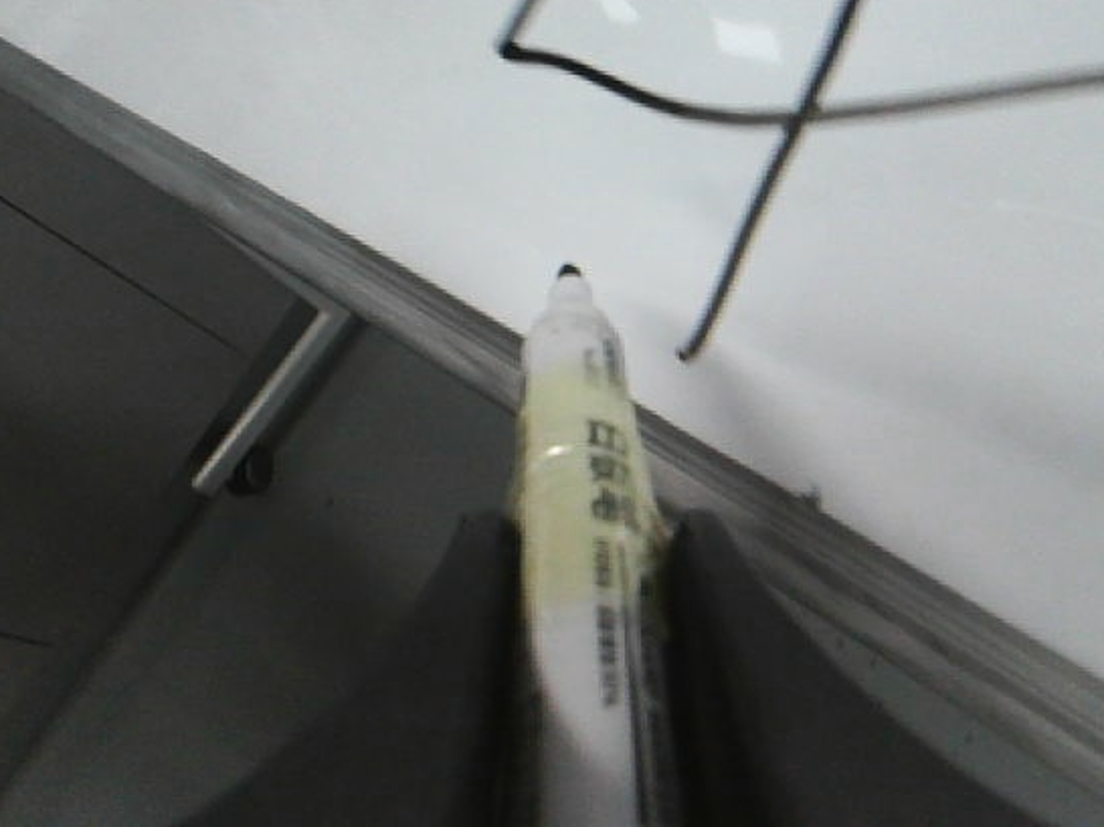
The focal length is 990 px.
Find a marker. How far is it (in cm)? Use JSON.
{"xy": [589, 522], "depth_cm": 10.7}
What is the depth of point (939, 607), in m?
0.188
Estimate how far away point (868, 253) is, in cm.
17.8
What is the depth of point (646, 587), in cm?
9.5
